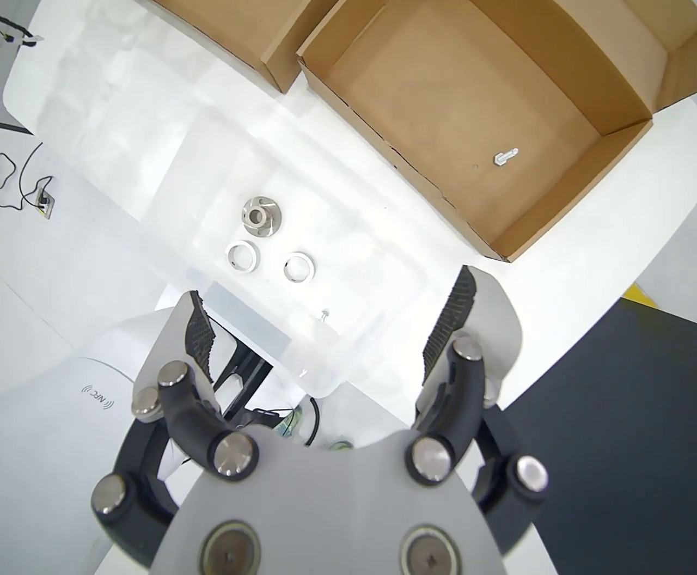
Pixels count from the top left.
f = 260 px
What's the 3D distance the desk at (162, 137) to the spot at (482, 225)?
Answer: 46.0 cm
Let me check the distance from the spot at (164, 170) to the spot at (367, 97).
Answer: 30.3 cm
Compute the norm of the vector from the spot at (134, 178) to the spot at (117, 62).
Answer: 17.1 cm
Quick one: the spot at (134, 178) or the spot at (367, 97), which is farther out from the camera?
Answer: the spot at (134, 178)
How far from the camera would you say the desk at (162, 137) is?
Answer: 36.9 cm
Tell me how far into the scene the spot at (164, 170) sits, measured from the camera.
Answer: 37.7 cm
